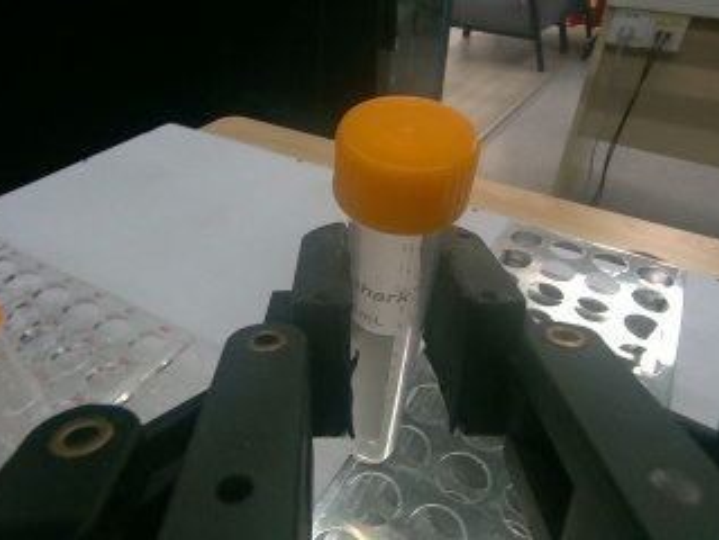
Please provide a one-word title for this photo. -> Grasp
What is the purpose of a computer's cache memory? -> Cache memory stores frequently used data so that the processor can access it more quickly.
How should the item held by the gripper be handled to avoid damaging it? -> It should be held upright with a gentle but secure grip.
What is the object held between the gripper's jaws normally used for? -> Holding liquid samples
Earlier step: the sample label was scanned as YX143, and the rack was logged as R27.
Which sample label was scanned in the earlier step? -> YX143
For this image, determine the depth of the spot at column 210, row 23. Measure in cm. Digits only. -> 112.7
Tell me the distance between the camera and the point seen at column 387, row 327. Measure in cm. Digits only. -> 8.3
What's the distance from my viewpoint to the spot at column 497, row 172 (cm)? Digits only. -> 207.1
